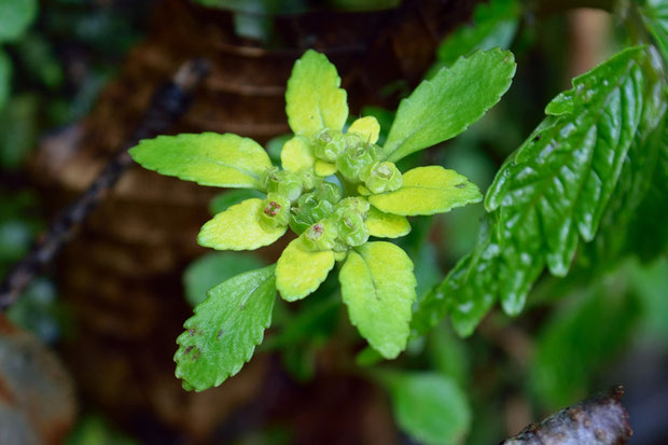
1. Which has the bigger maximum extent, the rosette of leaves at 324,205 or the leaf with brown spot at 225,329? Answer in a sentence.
If the rosette of leaves at 324,205 and the leaf with brown spot at 225,329 were placed side by side, the bigger would be the rosette of leaves.
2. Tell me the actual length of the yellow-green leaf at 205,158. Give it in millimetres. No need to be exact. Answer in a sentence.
At its longest, the yellow-green leaf at 205,158 measures roughly 15 mm.
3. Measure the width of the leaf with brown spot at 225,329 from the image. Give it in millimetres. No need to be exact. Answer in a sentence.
For the leaf with brown spot at 225,329, the width is 7 mm.
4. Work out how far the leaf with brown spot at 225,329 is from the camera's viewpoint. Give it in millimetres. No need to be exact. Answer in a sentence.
The camera is separated from the leaf with brown spot at 225,329 by 104 mm.
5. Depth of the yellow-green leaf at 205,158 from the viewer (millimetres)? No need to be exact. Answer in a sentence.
The depth at the yellow-green leaf at 205,158 is 109 mm.
